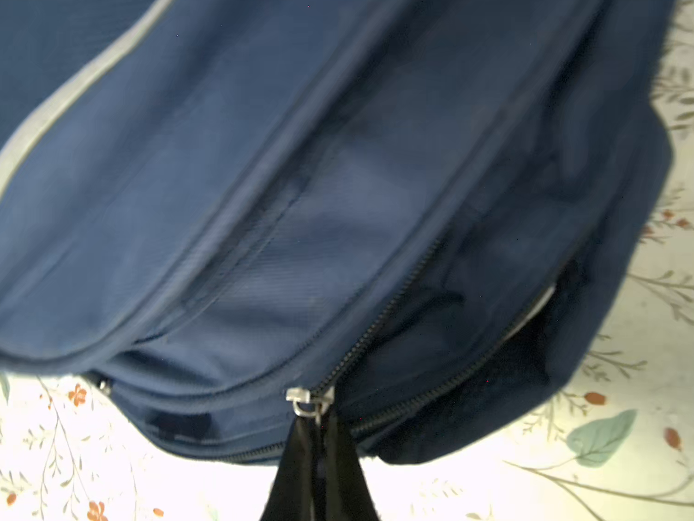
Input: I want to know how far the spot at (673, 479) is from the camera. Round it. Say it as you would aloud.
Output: Fifteen centimetres
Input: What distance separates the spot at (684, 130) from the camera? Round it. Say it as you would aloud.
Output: Fifteen centimetres
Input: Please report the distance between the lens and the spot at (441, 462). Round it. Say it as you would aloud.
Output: Sixteen centimetres
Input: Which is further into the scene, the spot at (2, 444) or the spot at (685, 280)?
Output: The spot at (2, 444)
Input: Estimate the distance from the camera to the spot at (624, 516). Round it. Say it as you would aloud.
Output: Fifteen centimetres
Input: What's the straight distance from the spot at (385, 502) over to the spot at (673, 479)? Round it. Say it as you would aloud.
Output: Thirteen centimetres
